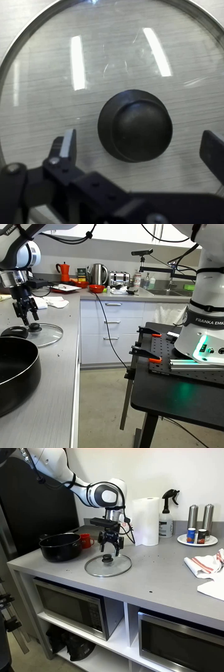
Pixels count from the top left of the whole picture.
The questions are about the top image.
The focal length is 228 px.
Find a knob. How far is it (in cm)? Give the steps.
Position in the image: (141, 127)
Endpoints: (97, 130), (171, 121)
Span in pixels = √((171 - 97)² + (130 - 121)²) = 75 px
Actual span ≈ 5.8 cm
Depth = focal length · actual span / span in pixels = 228 · 5.8 / 75 = 17.6 cm
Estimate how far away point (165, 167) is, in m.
0.227
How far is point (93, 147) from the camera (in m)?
0.221
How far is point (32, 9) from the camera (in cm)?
20.9
